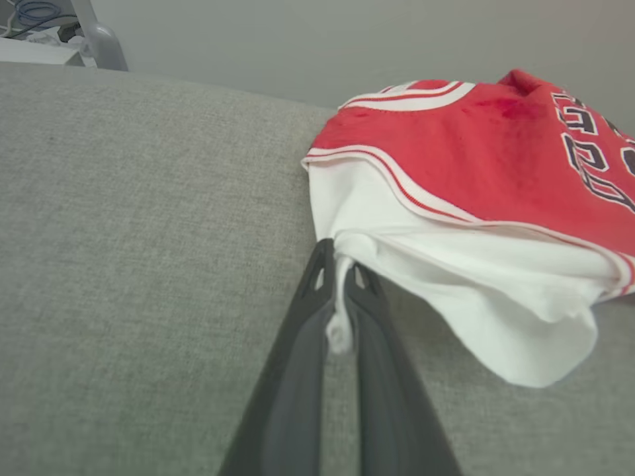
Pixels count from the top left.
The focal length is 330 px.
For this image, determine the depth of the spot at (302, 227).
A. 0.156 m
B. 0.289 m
A

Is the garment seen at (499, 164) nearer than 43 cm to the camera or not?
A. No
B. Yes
B

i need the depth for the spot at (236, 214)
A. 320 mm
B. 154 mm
B

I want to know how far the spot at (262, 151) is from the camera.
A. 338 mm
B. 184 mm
B

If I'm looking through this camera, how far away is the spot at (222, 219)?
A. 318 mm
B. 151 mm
B

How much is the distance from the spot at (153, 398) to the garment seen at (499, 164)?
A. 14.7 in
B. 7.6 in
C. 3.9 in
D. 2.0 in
B

